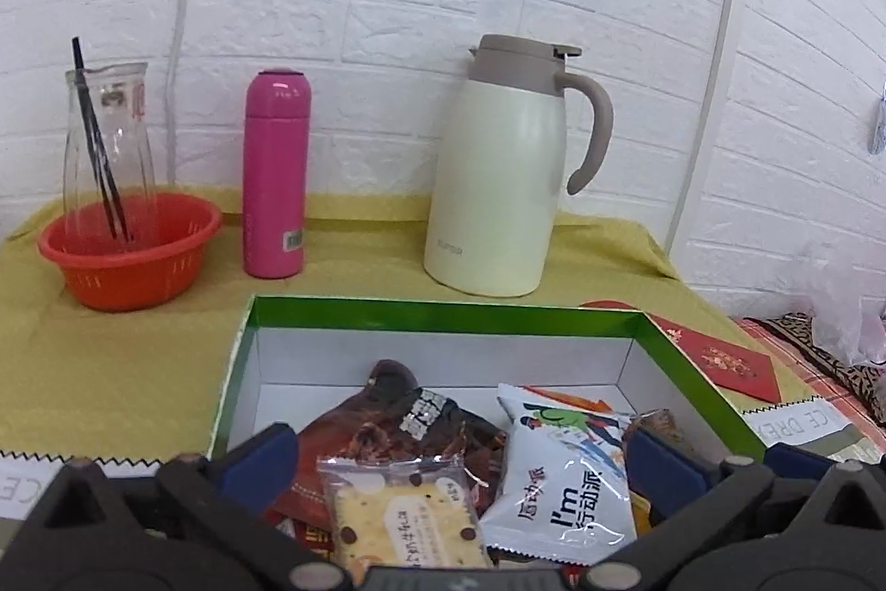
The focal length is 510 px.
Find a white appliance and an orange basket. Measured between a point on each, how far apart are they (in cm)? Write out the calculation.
White appliance: at (502, 147), depth ~ 45.9 cm
Orange basket: at (143, 279), depth ~ 35.4 cm
Offset in the image plane ~ 32.4 cm
Depth offset = 45.9 - 35.4 = 10.5 cm
Distance = sqrt(offset in the image plane**2 + depth offset**2) = sqrt(32.4**2 + 10.5**2) = 34.1 cm
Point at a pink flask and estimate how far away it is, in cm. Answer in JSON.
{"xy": [279, 94], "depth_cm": 40.1}
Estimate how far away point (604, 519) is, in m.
0.22
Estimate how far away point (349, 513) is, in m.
0.20
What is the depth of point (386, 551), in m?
0.18
